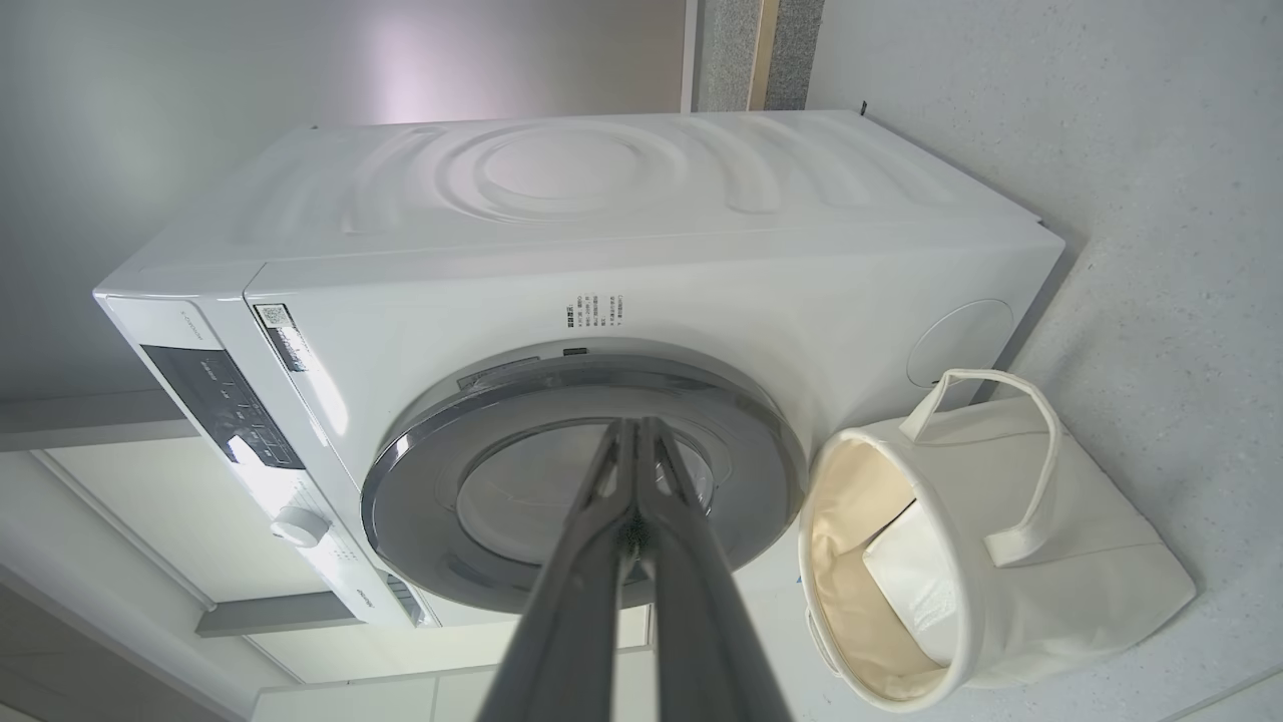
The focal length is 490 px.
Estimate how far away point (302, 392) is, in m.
0.43
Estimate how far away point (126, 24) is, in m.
0.95
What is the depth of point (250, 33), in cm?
100.4
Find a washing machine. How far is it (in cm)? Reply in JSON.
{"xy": [443, 292], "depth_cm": 38.0}
